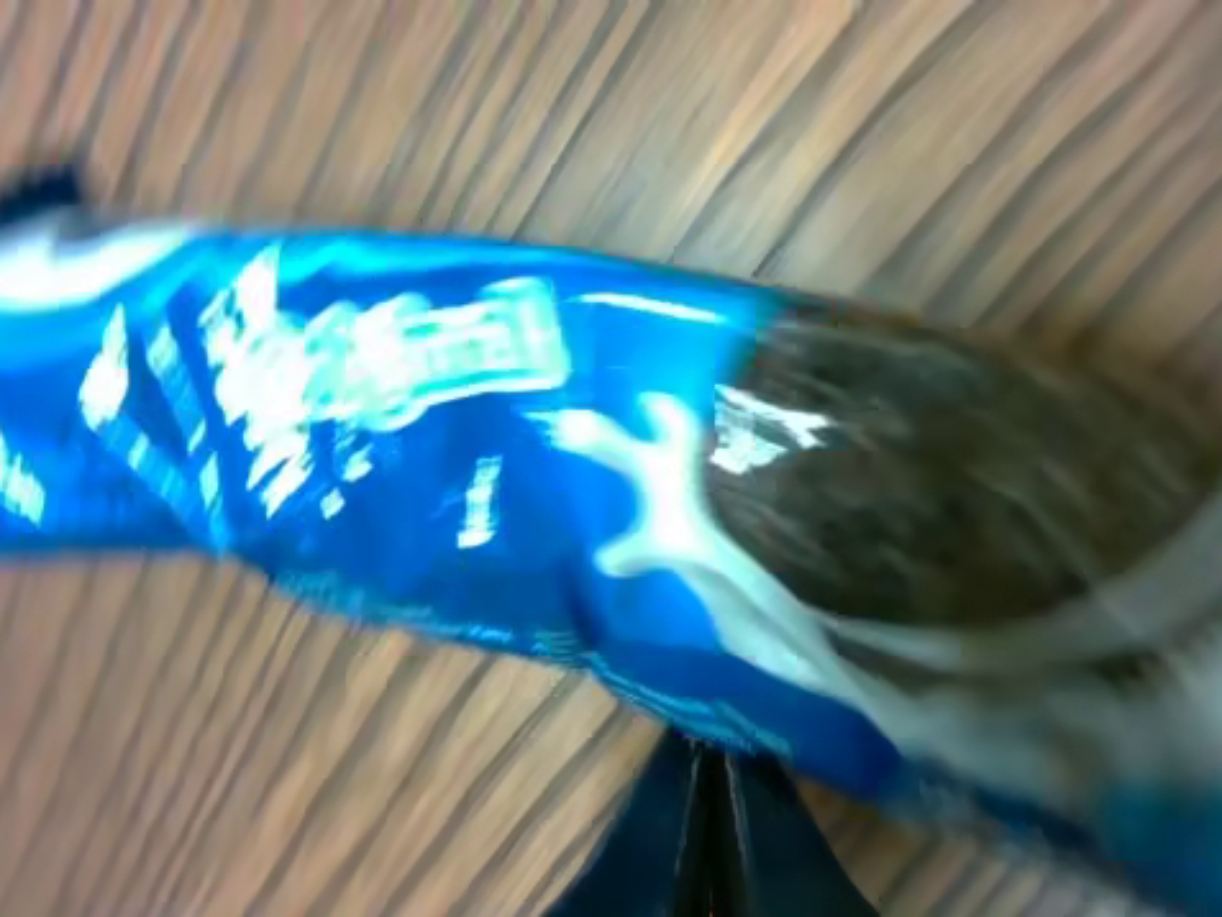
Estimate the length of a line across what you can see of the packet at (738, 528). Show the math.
True size ≈ 4.4 cm
Edges: (683, 728), (804, 296)
Size in pixels = √((804 - 683)² + (728 - 296)²) = 449 px
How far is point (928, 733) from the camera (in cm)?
7.5
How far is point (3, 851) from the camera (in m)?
0.14
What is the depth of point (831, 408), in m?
0.08
